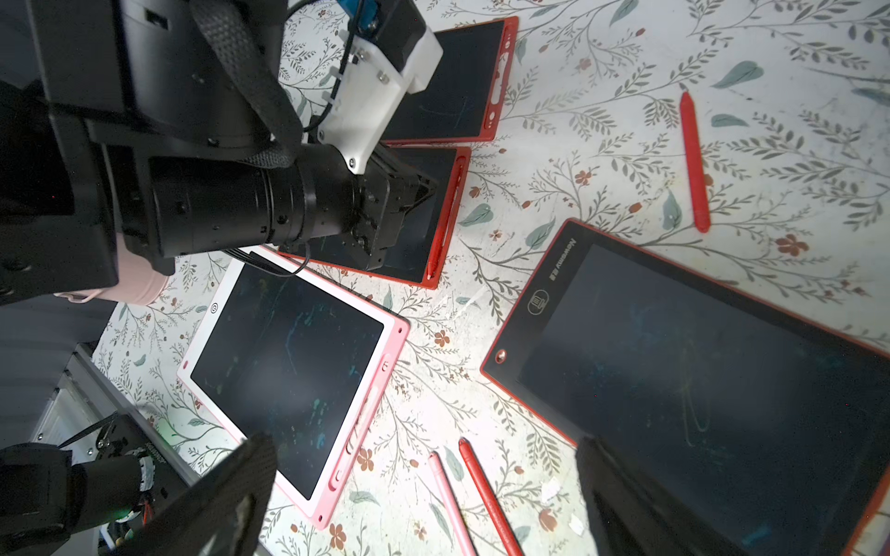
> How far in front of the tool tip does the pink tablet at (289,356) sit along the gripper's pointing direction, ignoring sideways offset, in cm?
20.1cm
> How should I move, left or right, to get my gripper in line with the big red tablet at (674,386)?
Right
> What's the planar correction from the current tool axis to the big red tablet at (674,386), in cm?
Right: 16.1cm, down: 6.8cm
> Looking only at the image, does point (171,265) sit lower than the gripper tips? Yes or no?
No
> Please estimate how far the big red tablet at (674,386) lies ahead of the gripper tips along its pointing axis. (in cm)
9.4cm
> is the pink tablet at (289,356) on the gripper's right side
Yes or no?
No
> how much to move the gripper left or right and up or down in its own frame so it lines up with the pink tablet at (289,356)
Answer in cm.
Left: 15.6cm, down: 13.8cm
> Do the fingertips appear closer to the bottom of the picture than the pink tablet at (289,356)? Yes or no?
Yes
